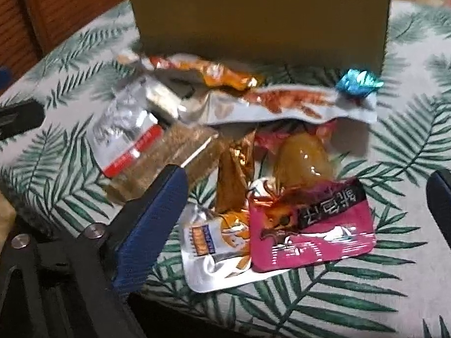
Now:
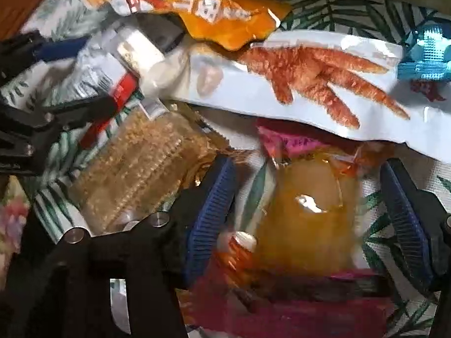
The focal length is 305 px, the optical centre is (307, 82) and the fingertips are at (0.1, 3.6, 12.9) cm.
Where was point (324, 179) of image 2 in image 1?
[311, 140]
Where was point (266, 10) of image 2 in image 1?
[249, 77]
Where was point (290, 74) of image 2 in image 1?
[276, 101]
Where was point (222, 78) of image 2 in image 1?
[233, 108]
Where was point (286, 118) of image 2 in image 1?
[280, 118]
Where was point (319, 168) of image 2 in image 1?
[307, 136]
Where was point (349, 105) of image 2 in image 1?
[314, 110]
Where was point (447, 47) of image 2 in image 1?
[363, 76]
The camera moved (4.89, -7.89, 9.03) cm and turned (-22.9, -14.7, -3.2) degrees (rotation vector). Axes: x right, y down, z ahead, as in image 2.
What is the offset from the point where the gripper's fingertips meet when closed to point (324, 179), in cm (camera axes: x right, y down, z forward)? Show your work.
In image 1: (311, 140)
Lens distortion: small
Without the rotation = (311, 140) rotated by (22.9, 14.7, 3.2) degrees = (393, 18)
Shift in y = 18 - 179 = -161 px
Pixels from centre = 18 - 82 = -64 px
Depth = (focal length * move down - pixels from centre * move ahead) / shift = (305 * (-7.89) - (-64) * 9.03) / (-161) = (-2406.45 - (-577.92)) / (-161) = -1828.53 / (-161) = 11.4 cm
Right of the camera ≈ 0.6 cm
Down from the camera ≈ 3.8 cm
From the fingertips = (right, down, depth) - fingertips = (0.6, 3.8, 11.4) - (0.1, 3.6, 12.9) = (0.5, 0.2, -1.5) cm
Would closing now pinch that exact spot? yes
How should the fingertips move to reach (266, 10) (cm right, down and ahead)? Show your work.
In image 1: (249, 77)
Lens distortion: small
Without the rotation = (249, 77) rotated by (22.9, 14.7, 3.2) degrees = (331, -54)
Shift in x = 331 - 266 = 65 px
Pixels from centre = 331 - 307 = 24 px
Depth = (focal length * move right - pixels from centre * move ahead) / shift = (305 * 4.89 - 24 * 9.03) / 65 = (1491.45 - 216.72) / 65 = 1274.73 / 65 = 19.6 cm
Right of the camera = (x - centre x) * depth / focal length = (266 - 307) * 19.6 / 305 = -2.6 cm
Down from the camera = (y - centre y) * depth / focal length = (10 - 82) * 19.6 / 305 = -4.6 cm
From the fingertips = (right, down, depth) - fingertips = (-2.6, -4.6, 19.6) - (0.1, 3.6, 12.9) = (-2.7, -8.2, 6.7) cm
Would closing now pinch that exact spot? no
